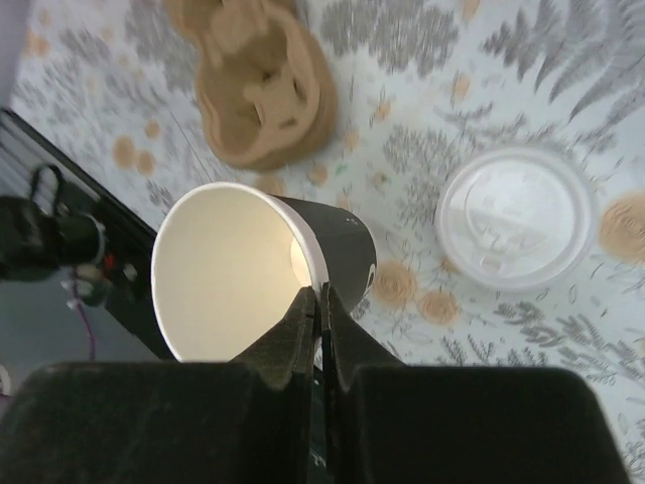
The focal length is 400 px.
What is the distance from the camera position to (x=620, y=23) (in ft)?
0.81

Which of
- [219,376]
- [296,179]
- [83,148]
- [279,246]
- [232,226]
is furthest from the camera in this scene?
[83,148]

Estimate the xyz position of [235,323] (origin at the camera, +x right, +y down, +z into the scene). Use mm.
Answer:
(-44, 39, 200)

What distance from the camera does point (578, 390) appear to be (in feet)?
0.11

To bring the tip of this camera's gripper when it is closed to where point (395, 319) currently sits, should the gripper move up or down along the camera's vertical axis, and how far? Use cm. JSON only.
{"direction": "down", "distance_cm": 4.2}

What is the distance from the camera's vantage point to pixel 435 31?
0.30 meters

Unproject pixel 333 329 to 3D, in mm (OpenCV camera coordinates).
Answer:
(3, 21, 100)

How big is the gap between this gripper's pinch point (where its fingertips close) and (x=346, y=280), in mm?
22

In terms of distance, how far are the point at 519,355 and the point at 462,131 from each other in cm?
17.2

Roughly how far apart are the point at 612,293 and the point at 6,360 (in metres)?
0.83

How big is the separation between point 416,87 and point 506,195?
11.8 centimetres

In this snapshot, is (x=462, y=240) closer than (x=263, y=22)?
Yes

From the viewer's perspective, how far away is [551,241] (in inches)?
9.66

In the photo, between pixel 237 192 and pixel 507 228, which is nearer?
pixel 237 192

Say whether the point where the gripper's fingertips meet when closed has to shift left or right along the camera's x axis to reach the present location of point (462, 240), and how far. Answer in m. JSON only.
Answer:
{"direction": "right", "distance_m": 0.091}

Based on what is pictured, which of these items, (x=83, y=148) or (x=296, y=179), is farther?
(x=83, y=148)

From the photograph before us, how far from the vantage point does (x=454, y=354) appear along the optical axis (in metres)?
0.31

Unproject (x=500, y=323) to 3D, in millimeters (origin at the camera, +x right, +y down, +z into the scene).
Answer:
(133, 57, 295)

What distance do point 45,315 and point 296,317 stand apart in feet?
2.07

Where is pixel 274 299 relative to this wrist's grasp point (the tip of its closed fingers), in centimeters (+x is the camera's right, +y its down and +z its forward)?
(-2.5, 1.0, 6.9)

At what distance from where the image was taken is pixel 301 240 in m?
0.14

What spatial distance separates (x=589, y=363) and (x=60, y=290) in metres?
0.63

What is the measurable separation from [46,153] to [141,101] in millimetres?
203

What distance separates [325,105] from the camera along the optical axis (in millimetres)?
279

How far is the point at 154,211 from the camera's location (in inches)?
17.90

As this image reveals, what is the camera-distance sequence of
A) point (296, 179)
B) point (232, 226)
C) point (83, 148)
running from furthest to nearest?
point (83, 148) → point (296, 179) → point (232, 226)

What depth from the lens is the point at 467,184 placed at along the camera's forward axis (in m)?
0.26
